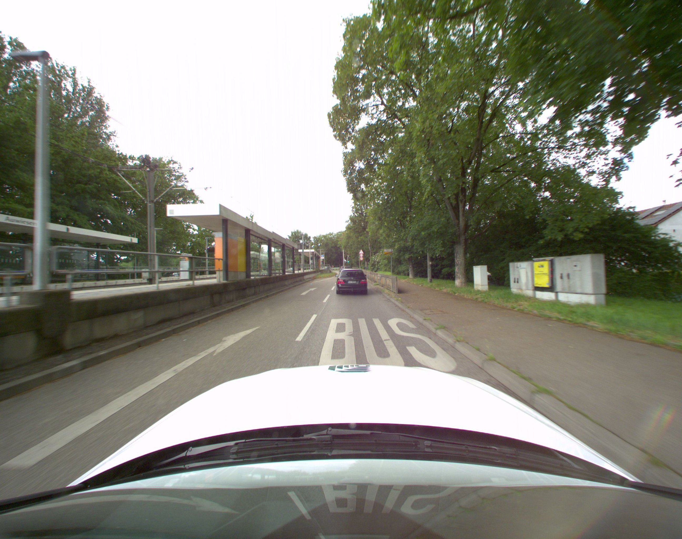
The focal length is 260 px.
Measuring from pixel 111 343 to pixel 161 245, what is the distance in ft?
128

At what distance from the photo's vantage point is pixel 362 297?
1289cm

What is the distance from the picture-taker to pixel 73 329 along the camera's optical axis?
14.1 ft

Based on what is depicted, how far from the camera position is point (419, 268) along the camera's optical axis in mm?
24442

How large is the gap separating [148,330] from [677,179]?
40.4ft

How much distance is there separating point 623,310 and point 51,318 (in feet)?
36.5

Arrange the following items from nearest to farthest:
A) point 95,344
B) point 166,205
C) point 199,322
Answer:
point 95,344
point 199,322
point 166,205

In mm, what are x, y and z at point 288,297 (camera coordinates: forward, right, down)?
(13154, -2947, 1494)

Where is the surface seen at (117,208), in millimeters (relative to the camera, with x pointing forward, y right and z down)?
(25654, -22914, -5938)

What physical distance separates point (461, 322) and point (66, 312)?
25.1ft

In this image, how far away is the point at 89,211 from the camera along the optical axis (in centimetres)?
2683

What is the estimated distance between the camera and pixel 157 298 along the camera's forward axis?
19.9ft

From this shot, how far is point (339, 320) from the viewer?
7393mm

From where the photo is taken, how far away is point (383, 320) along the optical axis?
7413 mm

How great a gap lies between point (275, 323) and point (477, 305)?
20.9 ft

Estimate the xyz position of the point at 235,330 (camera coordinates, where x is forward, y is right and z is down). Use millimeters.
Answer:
(6343, -2749, 1532)

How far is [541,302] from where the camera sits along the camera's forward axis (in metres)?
7.24

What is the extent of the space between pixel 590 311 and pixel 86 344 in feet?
32.8

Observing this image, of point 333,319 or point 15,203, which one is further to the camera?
point 15,203

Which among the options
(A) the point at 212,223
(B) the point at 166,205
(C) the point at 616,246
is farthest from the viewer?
(C) the point at 616,246

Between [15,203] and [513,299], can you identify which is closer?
[513,299]

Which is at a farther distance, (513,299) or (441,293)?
(441,293)

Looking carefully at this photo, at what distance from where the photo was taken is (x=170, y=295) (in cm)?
652
